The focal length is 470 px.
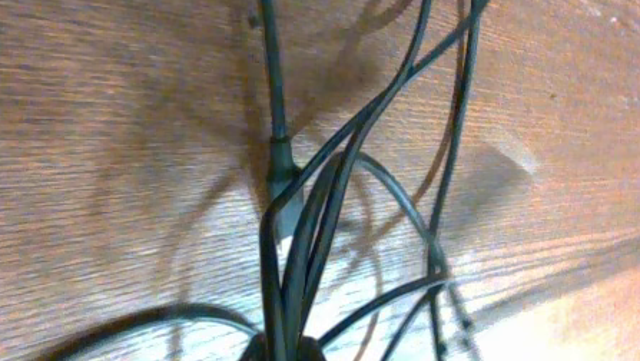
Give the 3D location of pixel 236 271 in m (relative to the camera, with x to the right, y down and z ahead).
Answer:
(-0.027, 0.030, 0.149)

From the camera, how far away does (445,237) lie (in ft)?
0.730

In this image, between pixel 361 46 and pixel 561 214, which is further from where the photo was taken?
pixel 561 214

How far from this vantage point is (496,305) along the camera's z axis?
0.896ft

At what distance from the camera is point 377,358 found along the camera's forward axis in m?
0.210

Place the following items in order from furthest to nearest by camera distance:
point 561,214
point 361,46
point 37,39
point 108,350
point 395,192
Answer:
point 561,214, point 395,192, point 361,46, point 108,350, point 37,39

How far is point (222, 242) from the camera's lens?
14.3 centimetres

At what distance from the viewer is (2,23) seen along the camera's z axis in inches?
3.76

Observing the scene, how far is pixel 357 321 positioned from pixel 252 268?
63mm

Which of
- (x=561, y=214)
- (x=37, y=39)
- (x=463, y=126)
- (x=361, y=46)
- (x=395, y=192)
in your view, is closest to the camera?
(x=37, y=39)

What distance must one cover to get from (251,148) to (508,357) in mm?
248

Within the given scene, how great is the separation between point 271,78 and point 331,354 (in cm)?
11.4

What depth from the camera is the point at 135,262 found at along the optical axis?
0.126m

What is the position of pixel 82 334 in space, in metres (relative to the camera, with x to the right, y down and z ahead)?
(-0.064, 0.042, 0.120)

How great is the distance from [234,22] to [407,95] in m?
0.079

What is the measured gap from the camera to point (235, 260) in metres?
0.148

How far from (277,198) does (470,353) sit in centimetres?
18.0

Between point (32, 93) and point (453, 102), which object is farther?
point (453, 102)

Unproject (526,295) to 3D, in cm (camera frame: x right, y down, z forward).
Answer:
(12.9, 7.3, 29.6)

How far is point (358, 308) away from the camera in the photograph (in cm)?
19.3

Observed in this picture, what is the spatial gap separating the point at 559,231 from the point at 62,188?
0.293m

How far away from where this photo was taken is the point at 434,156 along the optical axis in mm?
203

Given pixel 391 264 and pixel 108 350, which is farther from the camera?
pixel 391 264
